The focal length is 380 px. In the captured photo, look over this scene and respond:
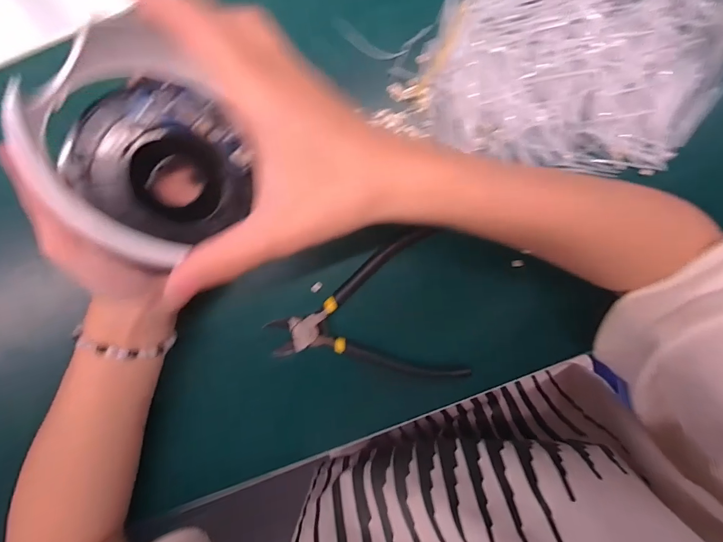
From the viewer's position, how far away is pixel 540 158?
0.273m

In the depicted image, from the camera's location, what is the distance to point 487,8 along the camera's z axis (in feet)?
0.836

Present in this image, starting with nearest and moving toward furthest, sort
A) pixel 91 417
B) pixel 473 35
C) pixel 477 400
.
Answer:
pixel 91 417 → pixel 473 35 → pixel 477 400

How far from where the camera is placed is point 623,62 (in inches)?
10.31

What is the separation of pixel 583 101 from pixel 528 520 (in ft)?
0.886

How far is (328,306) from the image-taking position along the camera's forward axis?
277mm

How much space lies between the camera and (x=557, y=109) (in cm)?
26.5

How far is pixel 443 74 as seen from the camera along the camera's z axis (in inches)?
10.28

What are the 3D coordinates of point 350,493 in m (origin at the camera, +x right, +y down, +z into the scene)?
(-0.008, 0.161, 0.275)

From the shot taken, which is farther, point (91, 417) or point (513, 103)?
point (513, 103)

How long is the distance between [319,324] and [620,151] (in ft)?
0.821

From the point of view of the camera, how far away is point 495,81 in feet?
0.856

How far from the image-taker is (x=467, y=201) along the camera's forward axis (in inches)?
7.61

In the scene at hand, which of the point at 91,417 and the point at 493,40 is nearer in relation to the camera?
the point at 91,417

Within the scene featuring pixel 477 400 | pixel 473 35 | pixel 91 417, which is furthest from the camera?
pixel 477 400

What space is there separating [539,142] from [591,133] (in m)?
0.038

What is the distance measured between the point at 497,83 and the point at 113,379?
312mm

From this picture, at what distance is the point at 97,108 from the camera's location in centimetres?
20.5

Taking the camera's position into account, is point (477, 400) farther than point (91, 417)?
Yes

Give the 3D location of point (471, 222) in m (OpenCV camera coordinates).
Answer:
(0.057, -0.025, 0.197)

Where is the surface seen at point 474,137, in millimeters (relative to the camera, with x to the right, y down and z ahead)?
(80, -94, 269)

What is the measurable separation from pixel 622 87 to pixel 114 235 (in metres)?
0.321

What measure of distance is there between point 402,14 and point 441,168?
21.1 cm
